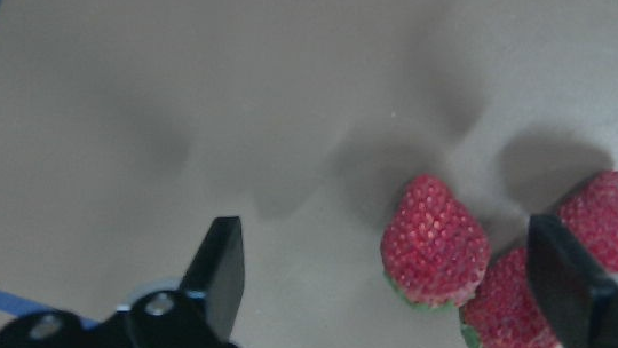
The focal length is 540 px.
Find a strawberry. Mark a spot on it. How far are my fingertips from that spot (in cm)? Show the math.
Where the fingertips would meet: at (384, 235), depth ≈ 15.9 cm
Strawberry: at (434, 248), depth ≈ 14.8 cm
Forward = object depth - fingertip depth = 14.8 - 15.9 = -1.1 cm
Right of the fingertips ≈ 1.3 cm
Down from the fingertips ≈ 0.1 cm
Distance = √(forward² + right² + down²) = √((-1.1)² + 1.3² + 0.1²) = 1.7 cm
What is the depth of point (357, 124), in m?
0.15
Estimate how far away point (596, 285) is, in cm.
11.0
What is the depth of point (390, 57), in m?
0.14
